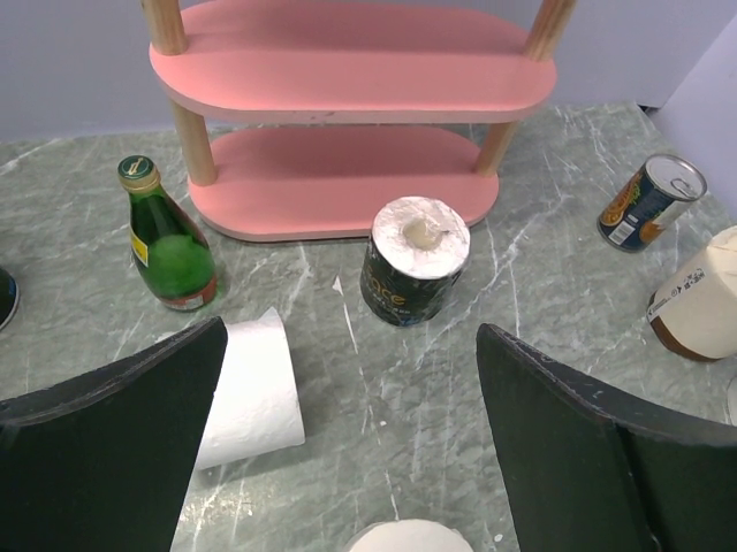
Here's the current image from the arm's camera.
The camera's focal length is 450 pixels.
Q: If y increases upward from the bottom of the image, is the y of the white roll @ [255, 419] minus the y of the green bottle @ [173, 255] negative or positive?
A: negative
Q: Nudging the white roll sideways with fingers on its right side in the camera's view: away from the gripper or toward the gripper?
A: away from the gripper
